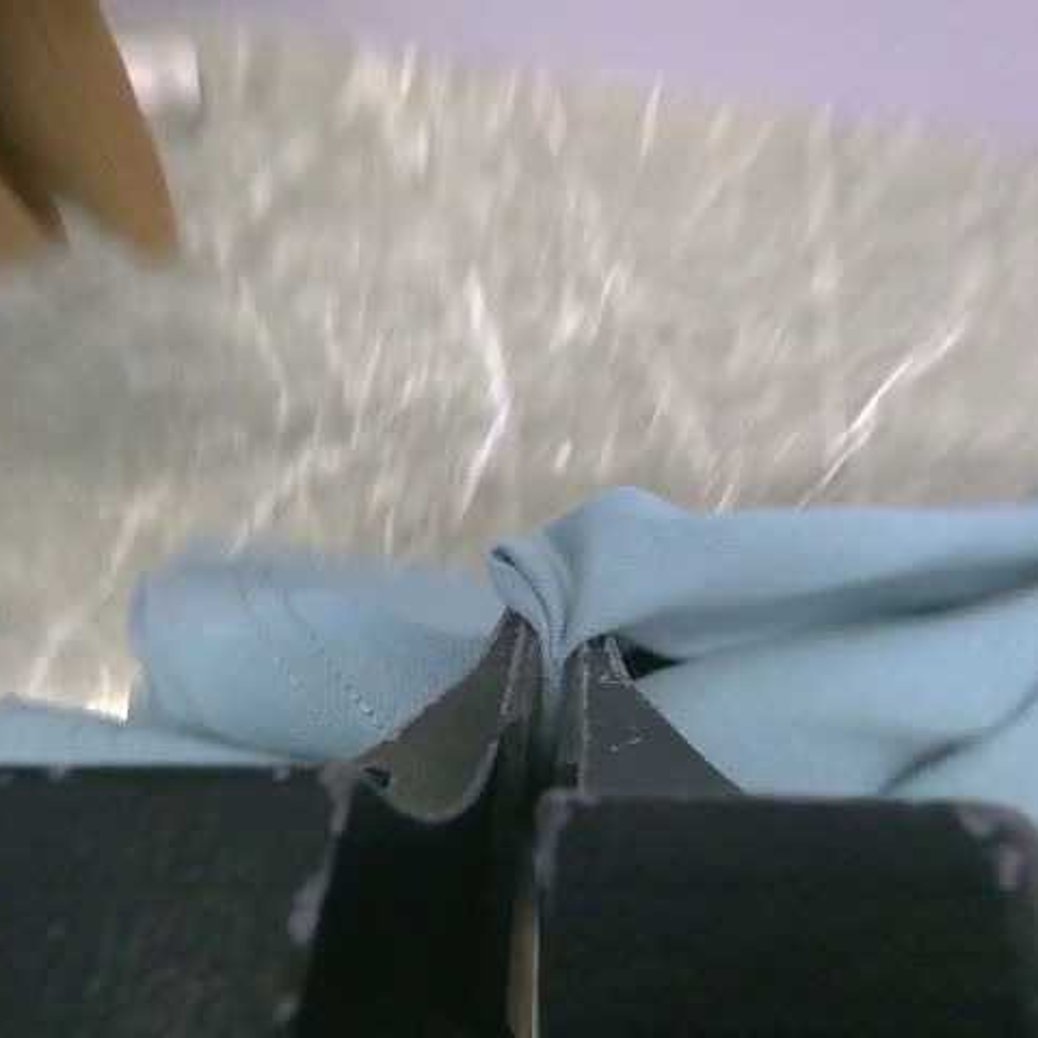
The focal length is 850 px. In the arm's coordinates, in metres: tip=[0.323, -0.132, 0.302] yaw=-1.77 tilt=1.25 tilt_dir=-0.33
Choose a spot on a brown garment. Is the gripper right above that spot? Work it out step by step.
Brown garment: at (27, 120)
Where the gripper would land: (366, 749)
Gap right in the picture ≈ -0.147 m
Gap up in the picture ≈ 0.183 m
Picture right, in the arm's axes = (cos(yaw), sin(yaw)) = (cos(-1.77), sin(-1.77)) = (-0.198, -0.980)
Picture up, in the arm's axes = (-sin(yaw), cos(yaw)) = (0.980, -0.198)
Move = gap right × picture right + gap up × picture up = -0.147 × (-0.198, -0.980) + 0.183 × (0.980, -0.198) = (0.208, 0.108) m
Target = tip + move = (0.323, -0.132) + (0.208, 0.108) = (0.531, -0.024) m
Distance to move = √(0.208² + 0.108²) = 0.234 m
Lined up (within 0.02 m)? 0.234 ≥ 0.02, so no
